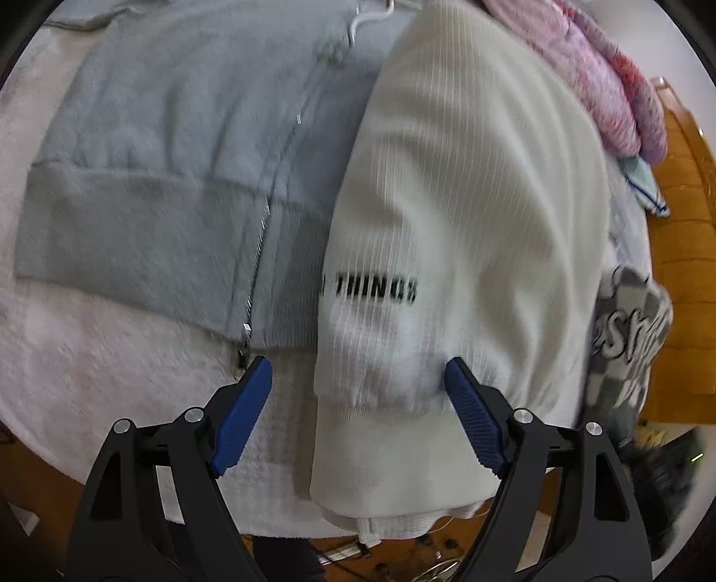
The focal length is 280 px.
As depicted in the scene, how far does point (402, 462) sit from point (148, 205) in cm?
18.5

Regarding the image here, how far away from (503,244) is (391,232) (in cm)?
6.0

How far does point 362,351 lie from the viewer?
0.335 ft

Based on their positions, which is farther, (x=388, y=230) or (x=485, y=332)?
(x=485, y=332)

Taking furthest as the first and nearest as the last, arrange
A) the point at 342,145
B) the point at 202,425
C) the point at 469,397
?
the point at 342,145, the point at 469,397, the point at 202,425

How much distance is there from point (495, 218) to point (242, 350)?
0.449 ft

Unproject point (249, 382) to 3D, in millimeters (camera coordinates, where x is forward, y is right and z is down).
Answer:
(88, -39, 33)

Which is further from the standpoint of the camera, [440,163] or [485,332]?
[485,332]

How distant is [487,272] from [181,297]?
0.488 ft

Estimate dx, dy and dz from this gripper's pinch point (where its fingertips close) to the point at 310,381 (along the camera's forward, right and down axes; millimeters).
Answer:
(9, -26, 15)

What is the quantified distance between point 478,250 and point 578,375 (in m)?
0.302

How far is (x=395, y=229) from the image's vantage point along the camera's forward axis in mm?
100

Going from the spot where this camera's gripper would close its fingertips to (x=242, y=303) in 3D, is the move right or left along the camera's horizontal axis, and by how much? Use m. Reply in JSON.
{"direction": "left", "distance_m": 0.056}

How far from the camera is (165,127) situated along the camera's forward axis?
108mm

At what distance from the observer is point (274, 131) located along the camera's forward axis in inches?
5.25

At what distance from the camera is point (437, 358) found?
109 mm

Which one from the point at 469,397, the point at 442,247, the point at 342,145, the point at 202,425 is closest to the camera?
the point at 202,425

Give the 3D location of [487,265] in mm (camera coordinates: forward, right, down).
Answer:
(122, 62, -11)

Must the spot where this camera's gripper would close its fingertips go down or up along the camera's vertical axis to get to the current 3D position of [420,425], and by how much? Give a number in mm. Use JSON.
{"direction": "down", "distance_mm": 32}

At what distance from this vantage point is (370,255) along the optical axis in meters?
0.102

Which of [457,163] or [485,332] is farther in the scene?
[485,332]

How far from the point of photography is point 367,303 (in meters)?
0.103

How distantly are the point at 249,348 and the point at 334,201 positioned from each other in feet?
0.297

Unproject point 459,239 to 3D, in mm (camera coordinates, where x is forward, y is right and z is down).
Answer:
(116, 45, -22)

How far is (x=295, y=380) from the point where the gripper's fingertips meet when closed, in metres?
0.036

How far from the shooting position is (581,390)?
10.53 inches

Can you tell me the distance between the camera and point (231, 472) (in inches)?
4.64
